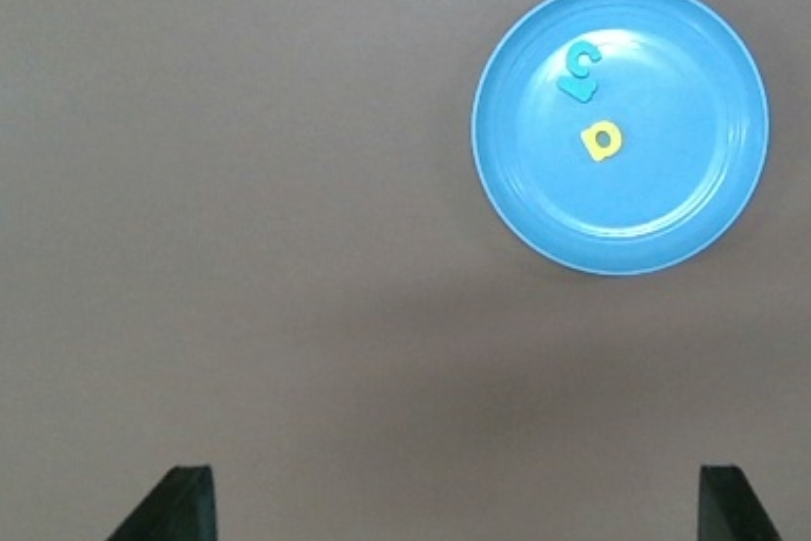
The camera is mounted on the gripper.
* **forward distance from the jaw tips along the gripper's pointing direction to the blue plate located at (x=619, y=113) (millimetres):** 407
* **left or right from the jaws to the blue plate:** right
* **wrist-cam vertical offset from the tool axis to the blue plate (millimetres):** 69 up
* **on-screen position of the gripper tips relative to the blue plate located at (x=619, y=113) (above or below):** below
